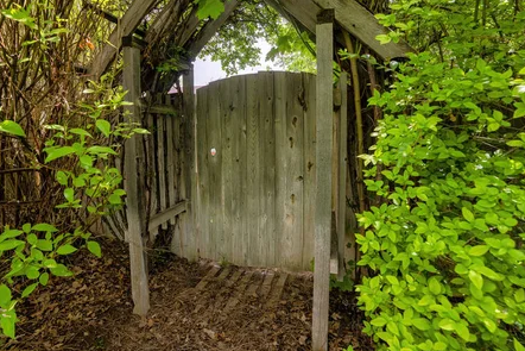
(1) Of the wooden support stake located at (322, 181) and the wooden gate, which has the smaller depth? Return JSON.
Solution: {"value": "wooden support stake"}
